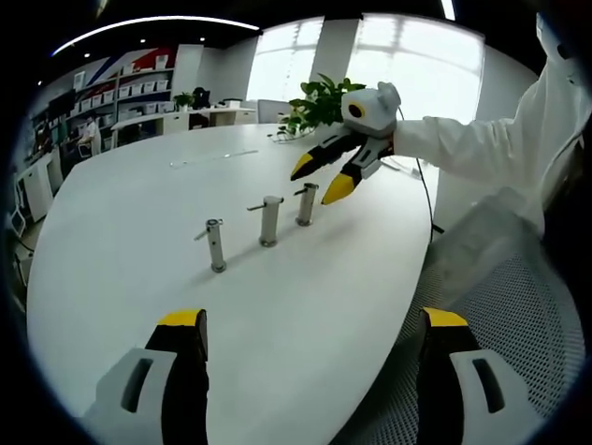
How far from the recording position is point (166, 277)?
0.615 ft

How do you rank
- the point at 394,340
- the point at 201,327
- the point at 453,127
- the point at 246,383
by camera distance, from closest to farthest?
1. the point at 201,327
2. the point at 246,383
3. the point at 394,340
4. the point at 453,127

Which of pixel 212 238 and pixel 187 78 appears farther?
pixel 187 78

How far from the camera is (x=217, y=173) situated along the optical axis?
435mm

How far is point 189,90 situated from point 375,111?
5365 millimetres

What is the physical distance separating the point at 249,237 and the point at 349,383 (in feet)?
0.717

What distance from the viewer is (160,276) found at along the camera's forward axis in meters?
0.185

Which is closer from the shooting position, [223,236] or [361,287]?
[361,287]

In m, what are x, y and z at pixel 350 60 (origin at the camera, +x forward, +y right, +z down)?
(1.967, 0.694, -2.237)

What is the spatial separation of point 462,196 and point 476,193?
19.6cm

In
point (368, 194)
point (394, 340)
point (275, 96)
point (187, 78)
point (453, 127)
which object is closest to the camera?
point (394, 340)

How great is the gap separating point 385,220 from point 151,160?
0.675 metres

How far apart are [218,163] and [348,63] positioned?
2.686 m

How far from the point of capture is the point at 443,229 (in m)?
1.955

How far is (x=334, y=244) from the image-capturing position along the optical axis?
288mm

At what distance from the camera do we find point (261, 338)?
15.7 cm

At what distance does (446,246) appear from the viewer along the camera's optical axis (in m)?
0.282

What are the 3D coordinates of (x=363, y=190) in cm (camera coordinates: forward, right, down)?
(48.9, 17.4, -8.3)

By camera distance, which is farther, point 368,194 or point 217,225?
point 368,194

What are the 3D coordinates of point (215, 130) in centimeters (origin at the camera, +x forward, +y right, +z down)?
(91.7, -43.6, -48.9)

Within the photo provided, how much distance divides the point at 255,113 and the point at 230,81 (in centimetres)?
190.6

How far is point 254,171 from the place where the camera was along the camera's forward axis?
1.552ft

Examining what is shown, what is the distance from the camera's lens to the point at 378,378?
0.460 feet
